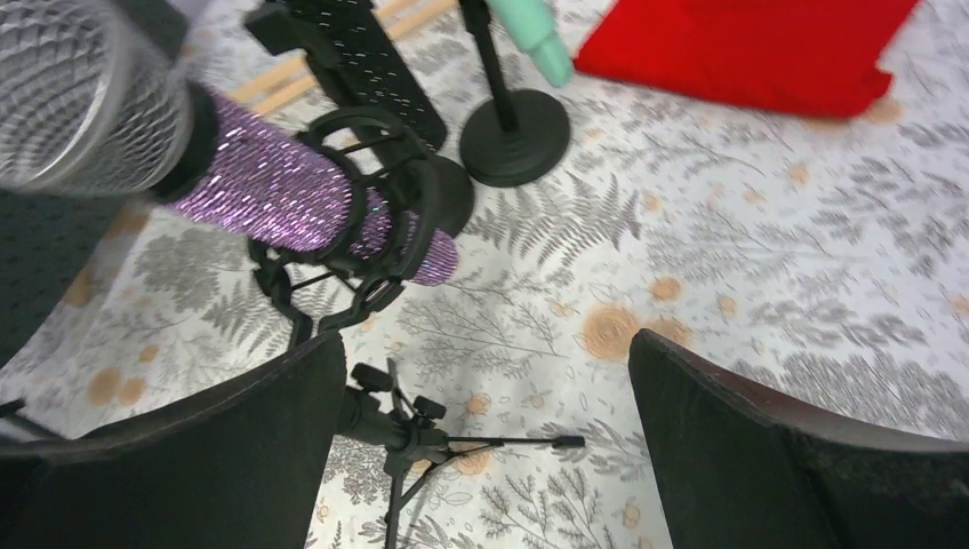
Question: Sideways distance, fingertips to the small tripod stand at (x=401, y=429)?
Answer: left by 5.1cm

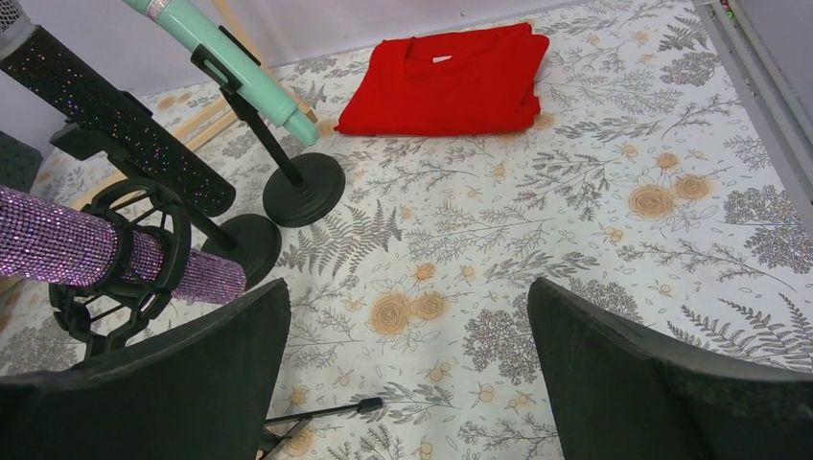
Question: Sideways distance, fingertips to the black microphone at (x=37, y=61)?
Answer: left by 24.4cm

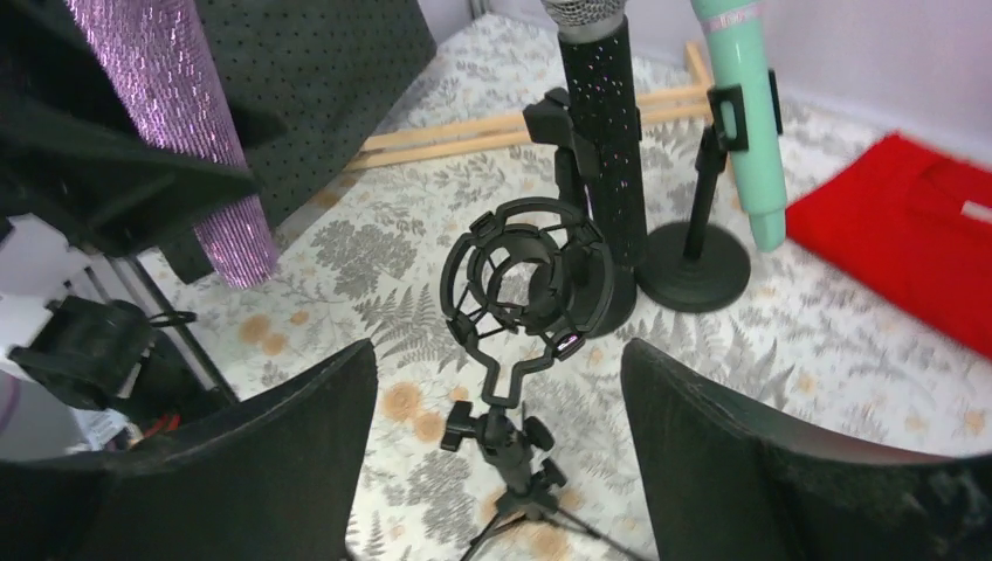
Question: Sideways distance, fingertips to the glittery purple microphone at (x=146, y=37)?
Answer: left by 13.3cm

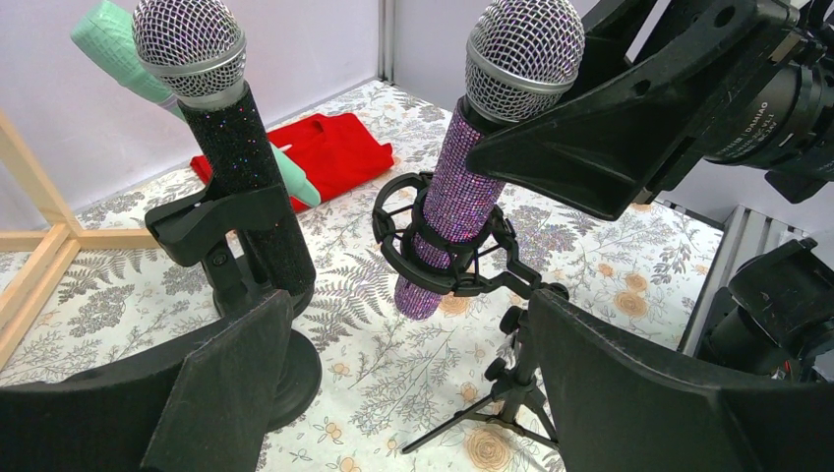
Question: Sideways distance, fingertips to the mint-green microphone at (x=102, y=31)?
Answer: left by 20.3cm

